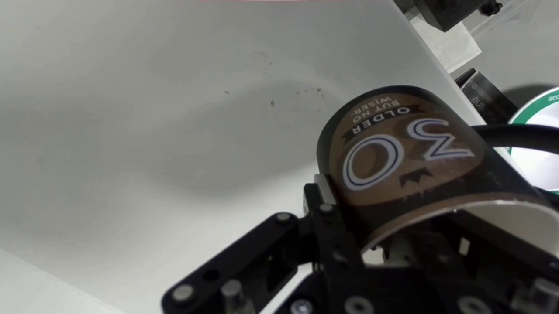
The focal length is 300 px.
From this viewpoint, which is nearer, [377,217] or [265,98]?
[377,217]

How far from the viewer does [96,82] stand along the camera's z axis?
0.888 feet

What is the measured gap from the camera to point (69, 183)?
345 millimetres

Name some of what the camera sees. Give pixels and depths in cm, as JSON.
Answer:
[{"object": "black mug", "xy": [406, 153], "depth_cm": 12.3}]

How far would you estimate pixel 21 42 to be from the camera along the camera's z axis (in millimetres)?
258

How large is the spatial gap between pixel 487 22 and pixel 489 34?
0.016 m

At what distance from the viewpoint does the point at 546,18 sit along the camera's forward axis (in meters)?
0.370

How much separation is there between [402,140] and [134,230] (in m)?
0.354

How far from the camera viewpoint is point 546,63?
1.298 ft

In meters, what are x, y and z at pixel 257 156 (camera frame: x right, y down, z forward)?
(-0.017, 0.000, 0.295)

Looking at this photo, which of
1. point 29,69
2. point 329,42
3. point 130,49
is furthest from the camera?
point 29,69

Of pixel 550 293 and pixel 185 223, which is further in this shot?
pixel 185 223

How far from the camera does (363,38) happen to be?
225 mm

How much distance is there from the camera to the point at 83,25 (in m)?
0.243

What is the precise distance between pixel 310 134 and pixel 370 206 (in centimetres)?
16.1

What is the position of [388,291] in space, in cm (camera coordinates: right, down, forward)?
(3.1, 3.7, 8.2)

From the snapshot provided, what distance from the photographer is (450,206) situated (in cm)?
10.1

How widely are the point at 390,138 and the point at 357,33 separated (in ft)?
0.408
